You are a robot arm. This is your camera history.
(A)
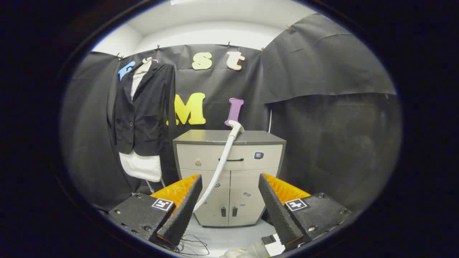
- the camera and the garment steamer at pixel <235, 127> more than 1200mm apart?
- no
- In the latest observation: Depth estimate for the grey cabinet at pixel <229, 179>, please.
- 522mm
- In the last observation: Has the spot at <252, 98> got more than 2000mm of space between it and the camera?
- no
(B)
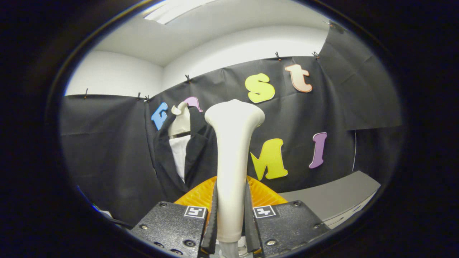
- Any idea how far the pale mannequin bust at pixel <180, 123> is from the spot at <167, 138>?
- 91mm
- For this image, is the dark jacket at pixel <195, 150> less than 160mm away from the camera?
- no
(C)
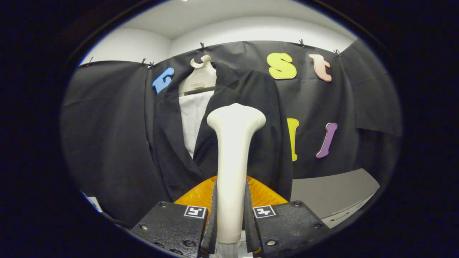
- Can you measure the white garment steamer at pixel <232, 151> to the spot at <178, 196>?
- 354mm
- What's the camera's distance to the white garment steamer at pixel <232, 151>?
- 126mm
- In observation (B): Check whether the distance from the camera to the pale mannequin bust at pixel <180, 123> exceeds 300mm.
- yes
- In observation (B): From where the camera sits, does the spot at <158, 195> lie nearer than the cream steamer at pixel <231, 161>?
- no
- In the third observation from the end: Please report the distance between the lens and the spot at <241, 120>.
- 1089mm
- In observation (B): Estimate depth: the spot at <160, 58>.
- 1454mm
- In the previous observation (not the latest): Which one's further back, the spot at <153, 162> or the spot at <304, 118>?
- the spot at <153, 162>
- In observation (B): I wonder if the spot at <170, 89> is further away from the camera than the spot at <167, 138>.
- yes
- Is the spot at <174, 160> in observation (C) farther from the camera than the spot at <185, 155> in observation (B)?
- no
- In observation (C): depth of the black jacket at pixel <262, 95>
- 259mm
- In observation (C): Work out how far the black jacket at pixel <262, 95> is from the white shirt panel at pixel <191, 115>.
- 190mm
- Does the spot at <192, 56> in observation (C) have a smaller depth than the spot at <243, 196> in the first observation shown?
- no
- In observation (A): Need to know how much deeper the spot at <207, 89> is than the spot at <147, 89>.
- 493mm
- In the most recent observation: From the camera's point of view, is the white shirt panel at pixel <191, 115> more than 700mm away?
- no
